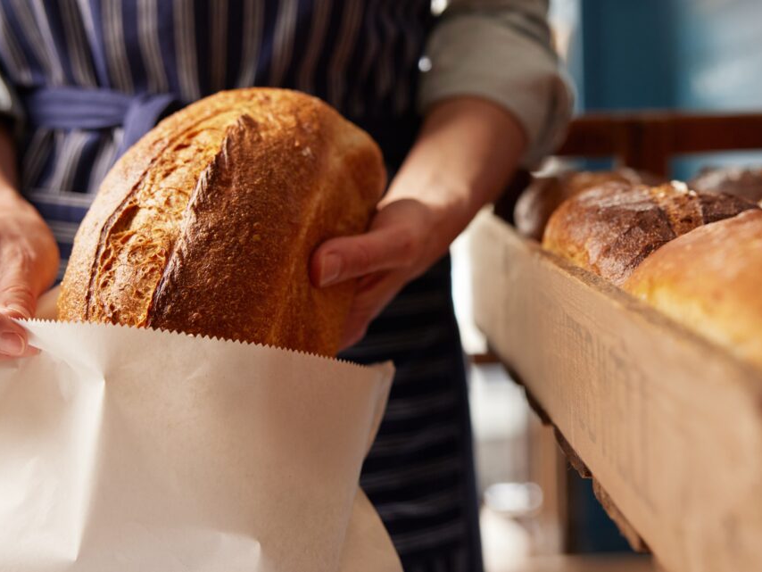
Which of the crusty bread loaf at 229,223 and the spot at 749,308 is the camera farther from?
The crusty bread loaf at 229,223
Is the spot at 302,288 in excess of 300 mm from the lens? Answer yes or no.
Yes
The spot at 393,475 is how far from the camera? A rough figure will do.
~863 mm
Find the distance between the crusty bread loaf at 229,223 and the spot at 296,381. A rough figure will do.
~95 mm
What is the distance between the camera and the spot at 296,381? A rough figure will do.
~551 mm
